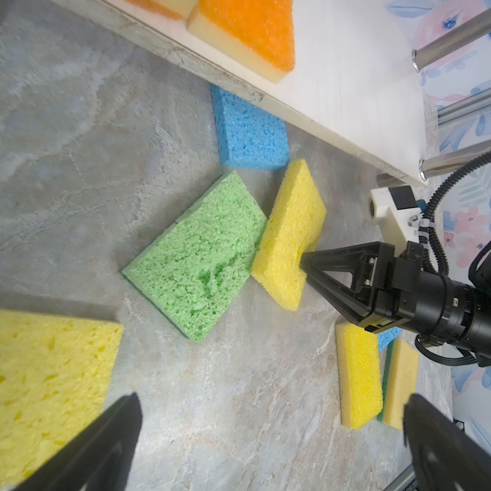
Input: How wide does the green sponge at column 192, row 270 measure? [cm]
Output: 7.1 cm wide.
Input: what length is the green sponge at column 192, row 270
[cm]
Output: That's around 11.3 cm.
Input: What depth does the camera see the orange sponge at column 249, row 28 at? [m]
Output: The camera is 0.167 m from the orange sponge at column 249, row 28.
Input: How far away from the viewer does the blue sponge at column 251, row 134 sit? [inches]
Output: Its depth is about 9.9 in.
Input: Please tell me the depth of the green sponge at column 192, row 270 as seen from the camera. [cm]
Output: Looks like 20.0 cm.
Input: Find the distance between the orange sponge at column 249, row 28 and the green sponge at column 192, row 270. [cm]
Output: Approximately 15.0 cm.
